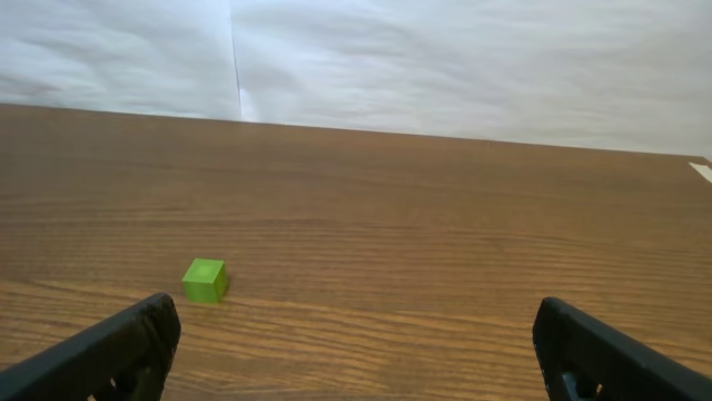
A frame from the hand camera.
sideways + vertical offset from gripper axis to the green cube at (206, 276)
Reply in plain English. Aligning the claw with the green cube at (206, 276) in gripper coordinates takes 128 mm left and 124 mm down.
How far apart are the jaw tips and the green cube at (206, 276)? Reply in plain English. The green cube at (206, 276) lies roughly 242 mm from the fingertips.
